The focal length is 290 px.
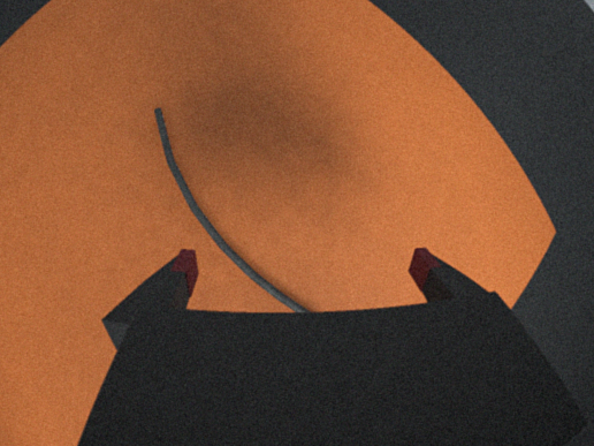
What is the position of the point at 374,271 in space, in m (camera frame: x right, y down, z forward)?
(0.054, 0.034, 0.194)

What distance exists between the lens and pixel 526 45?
3.431 ft

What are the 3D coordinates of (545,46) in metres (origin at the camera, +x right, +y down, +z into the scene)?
(1.584, -1.022, 1.076)

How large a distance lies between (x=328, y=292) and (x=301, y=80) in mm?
158

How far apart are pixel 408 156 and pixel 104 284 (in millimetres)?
247

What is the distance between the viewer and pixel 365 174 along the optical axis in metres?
0.201

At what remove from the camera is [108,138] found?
186 mm

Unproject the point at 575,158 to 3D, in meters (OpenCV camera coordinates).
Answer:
(1.466, -0.288, 0.986)

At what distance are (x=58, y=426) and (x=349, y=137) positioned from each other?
0.363m

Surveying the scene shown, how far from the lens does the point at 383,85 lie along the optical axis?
21.1cm

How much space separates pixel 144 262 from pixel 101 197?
0.061 m

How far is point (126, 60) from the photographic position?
7.65 inches

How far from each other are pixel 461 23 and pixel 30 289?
1.658m

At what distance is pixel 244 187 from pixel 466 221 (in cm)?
17.4

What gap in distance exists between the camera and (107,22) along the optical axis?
0.197m

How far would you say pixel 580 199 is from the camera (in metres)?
0.961

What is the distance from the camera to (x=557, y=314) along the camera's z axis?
0.882 meters

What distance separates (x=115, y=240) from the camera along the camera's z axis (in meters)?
0.179
